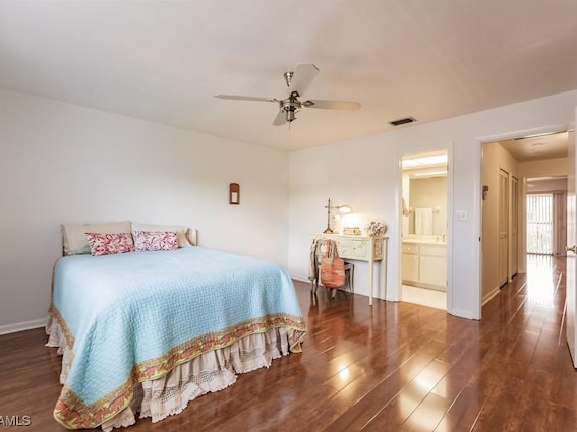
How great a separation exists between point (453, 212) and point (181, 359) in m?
3.42

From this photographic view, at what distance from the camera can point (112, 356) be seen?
165cm

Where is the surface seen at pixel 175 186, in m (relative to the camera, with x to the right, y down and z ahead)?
(-1.60, -0.42, 4.26)

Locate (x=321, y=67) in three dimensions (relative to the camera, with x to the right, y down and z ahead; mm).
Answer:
(269, -1230, 2500)

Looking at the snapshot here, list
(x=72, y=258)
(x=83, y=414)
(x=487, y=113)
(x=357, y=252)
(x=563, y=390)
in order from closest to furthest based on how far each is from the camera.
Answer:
(x=83, y=414) < (x=563, y=390) < (x=72, y=258) < (x=487, y=113) < (x=357, y=252)

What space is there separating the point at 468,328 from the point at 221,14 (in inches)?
144

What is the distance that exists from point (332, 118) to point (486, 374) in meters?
3.01

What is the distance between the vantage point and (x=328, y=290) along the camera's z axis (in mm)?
4846

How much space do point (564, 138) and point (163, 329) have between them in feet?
19.3

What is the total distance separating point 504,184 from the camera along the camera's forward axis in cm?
530

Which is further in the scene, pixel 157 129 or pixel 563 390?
pixel 157 129

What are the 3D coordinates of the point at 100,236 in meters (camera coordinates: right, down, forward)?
(-2.01, 0.22, 3.21)

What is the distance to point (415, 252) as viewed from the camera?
5.24m

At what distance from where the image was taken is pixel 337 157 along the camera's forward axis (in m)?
5.09

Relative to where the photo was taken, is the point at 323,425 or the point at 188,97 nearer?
the point at 323,425

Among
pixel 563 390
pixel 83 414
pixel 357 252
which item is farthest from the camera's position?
pixel 357 252

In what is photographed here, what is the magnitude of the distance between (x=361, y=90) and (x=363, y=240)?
210 cm

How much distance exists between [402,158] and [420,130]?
1.42 ft

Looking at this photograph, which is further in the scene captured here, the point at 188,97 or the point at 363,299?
the point at 363,299

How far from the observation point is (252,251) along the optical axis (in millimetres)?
5253

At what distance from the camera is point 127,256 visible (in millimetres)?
3029

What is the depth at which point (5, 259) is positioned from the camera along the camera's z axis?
3021mm

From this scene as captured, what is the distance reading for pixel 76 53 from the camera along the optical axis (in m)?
2.33
